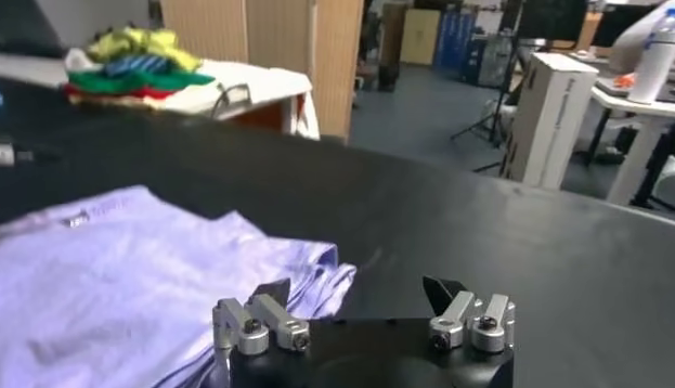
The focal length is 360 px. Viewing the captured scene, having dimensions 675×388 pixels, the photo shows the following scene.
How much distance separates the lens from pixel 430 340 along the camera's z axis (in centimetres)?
14.5

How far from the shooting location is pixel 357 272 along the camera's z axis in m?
0.37

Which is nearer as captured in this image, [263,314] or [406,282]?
[263,314]

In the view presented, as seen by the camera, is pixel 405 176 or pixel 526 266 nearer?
pixel 526 266

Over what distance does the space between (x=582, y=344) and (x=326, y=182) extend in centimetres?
38.6

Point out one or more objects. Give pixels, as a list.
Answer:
- T-shirt (122, 267)

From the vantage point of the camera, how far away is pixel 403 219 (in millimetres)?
469

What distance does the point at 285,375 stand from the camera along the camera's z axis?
12.8cm

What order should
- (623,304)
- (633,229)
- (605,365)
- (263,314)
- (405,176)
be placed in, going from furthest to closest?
(405,176)
(633,229)
(623,304)
(605,365)
(263,314)

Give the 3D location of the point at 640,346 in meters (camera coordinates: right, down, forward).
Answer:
(0.249, 0.125, 0.284)

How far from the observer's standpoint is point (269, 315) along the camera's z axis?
6.21 inches

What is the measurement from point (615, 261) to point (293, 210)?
0.39 metres

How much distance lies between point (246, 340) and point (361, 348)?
0.05 m

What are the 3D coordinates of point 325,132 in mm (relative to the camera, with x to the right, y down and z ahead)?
(-89, -460, 2705)

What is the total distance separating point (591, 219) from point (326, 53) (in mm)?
2229

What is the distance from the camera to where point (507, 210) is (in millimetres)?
491

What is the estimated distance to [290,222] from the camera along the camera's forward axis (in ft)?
1.51

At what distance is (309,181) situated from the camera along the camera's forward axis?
0.57 m
